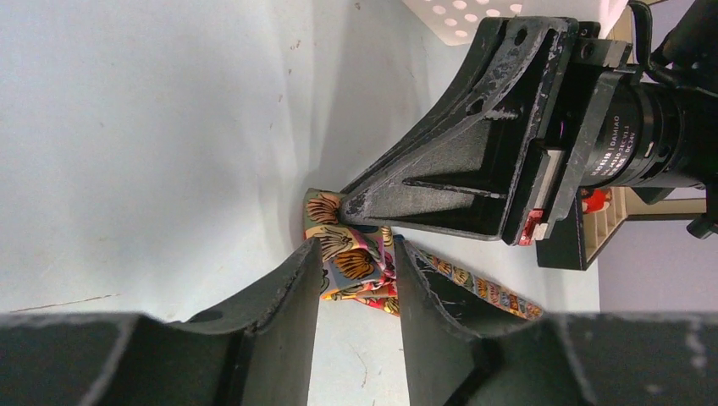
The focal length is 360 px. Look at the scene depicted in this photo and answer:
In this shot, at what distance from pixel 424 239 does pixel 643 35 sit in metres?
0.16

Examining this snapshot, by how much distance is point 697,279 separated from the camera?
58.8 centimetres

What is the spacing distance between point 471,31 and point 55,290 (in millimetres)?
258

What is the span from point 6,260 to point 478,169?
179mm

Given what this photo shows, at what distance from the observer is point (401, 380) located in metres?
0.23

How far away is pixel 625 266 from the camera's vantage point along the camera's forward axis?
2.146 feet

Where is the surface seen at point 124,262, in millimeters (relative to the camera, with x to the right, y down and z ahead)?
(-81, 20, 123)

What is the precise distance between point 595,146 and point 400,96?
0.12 metres

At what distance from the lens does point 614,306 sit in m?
0.67

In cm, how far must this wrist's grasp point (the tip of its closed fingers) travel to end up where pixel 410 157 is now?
5.0

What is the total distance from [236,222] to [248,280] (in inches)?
1.01

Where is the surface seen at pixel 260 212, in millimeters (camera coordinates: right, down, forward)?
(-45, 4, 161)

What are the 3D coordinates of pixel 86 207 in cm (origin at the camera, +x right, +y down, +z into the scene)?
(-8.8, 0.1, 11.6)

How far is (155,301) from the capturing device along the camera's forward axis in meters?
0.13

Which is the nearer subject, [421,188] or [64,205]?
[64,205]

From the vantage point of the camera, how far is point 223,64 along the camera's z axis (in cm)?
15.1

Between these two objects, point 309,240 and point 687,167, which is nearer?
point 309,240

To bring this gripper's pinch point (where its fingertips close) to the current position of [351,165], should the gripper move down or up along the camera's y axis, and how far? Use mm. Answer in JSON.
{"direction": "up", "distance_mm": 39}

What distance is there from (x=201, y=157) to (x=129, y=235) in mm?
39

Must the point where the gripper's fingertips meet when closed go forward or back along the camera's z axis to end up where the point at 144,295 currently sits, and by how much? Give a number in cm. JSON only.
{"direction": "back", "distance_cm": 2.3}

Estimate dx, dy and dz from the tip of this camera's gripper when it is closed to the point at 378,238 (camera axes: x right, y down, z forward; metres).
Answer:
(0.011, 0.000, 0.033)

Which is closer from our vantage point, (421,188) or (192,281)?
(192,281)

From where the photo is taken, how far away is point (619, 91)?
16.6cm

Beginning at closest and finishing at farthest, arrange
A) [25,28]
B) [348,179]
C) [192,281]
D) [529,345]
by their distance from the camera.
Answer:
[529,345]
[25,28]
[192,281]
[348,179]

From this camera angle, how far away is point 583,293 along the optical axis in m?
0.56

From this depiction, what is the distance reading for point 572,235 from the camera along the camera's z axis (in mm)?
381

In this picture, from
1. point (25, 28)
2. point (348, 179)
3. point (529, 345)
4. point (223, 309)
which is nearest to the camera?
point (529, 345)
